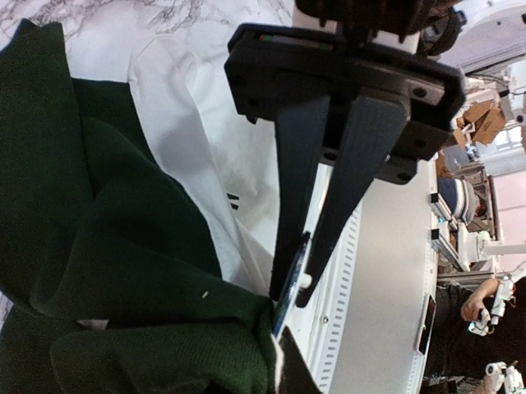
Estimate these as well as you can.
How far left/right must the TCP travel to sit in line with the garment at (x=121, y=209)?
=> To be in line with the garment at (x=121, y=209), the fingertips should slide 3.0 inches to the left.
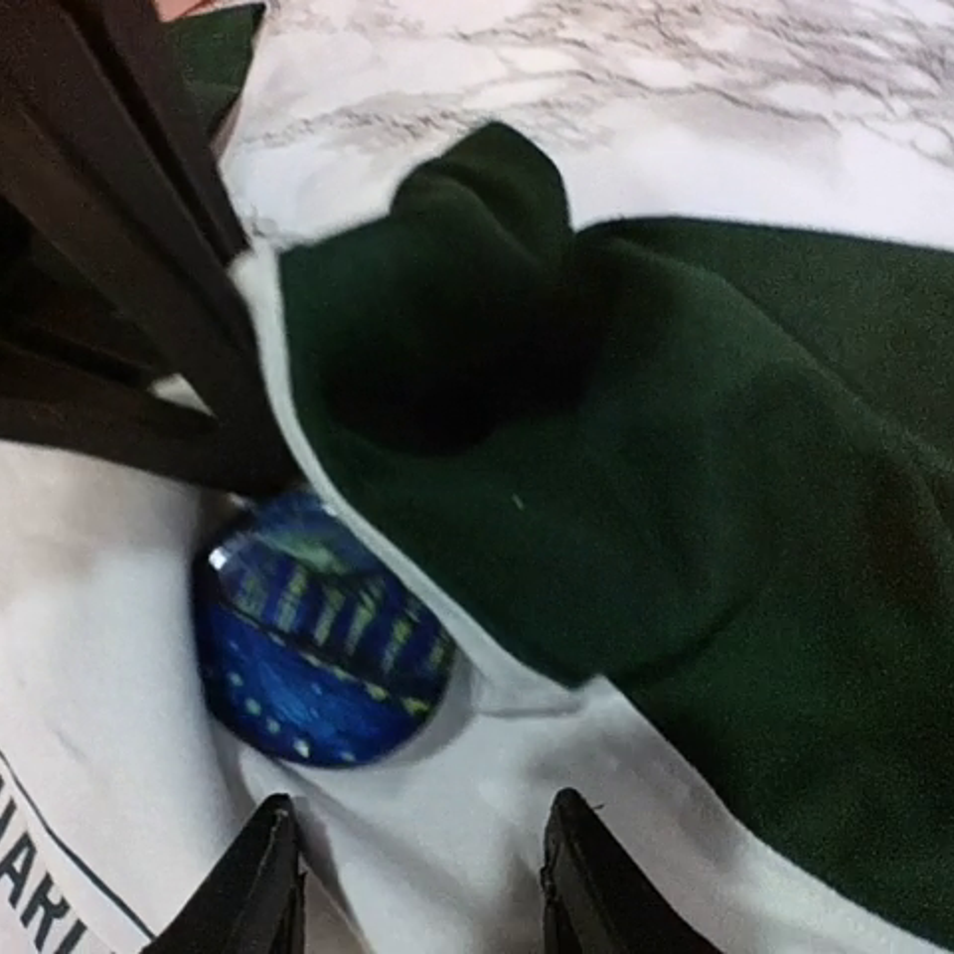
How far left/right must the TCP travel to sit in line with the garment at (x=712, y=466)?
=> To be in line with the garment at (x=712, y=466), the fingertips should slide 1.9 inches to the right.
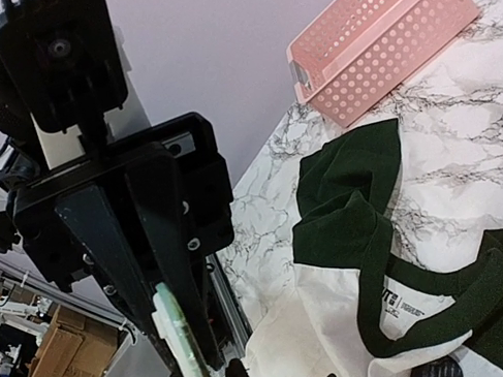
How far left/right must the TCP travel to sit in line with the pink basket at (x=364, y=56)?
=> To be in line with the pink basket at (x=364, y=56), the fingertips should slide 8.0 inches to the right.
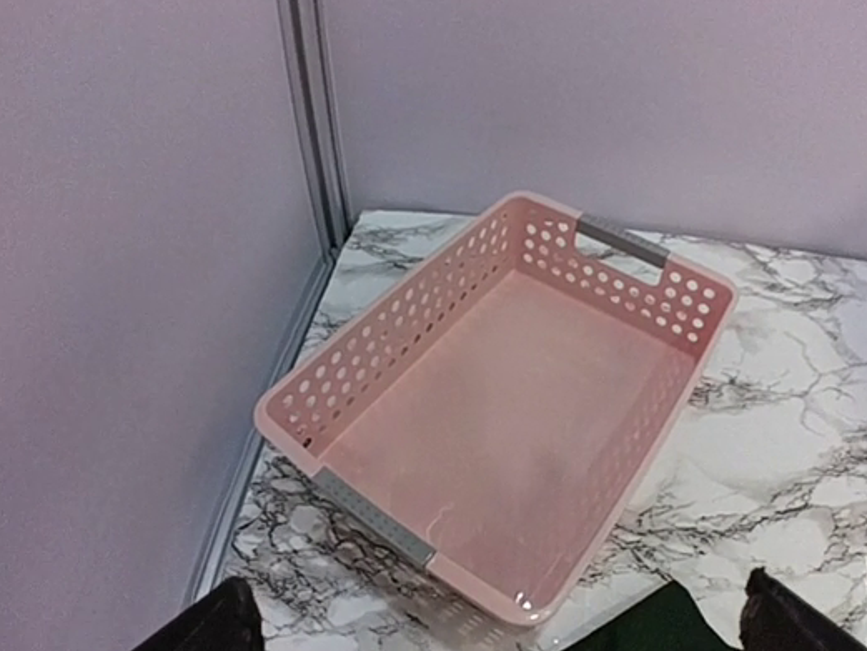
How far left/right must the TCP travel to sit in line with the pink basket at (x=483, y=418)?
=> To be in line with the pink basket at (x=483, y=418), the fingertips should slide 0.5 inches to the left.
